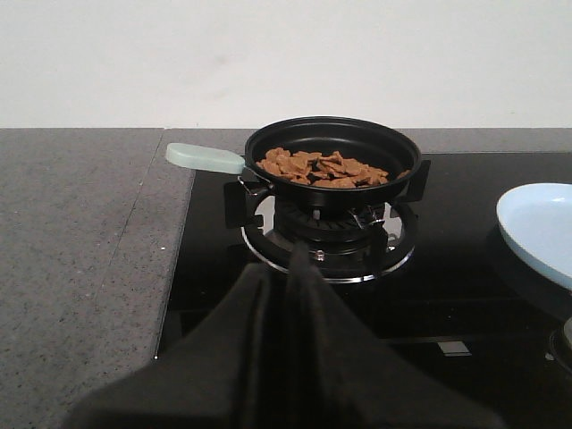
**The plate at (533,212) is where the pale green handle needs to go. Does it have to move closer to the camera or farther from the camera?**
farther

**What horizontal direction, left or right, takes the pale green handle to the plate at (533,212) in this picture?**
right

